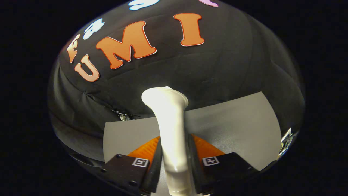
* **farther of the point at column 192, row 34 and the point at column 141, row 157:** point at column 192, row 34
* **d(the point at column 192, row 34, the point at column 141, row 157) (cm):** 67
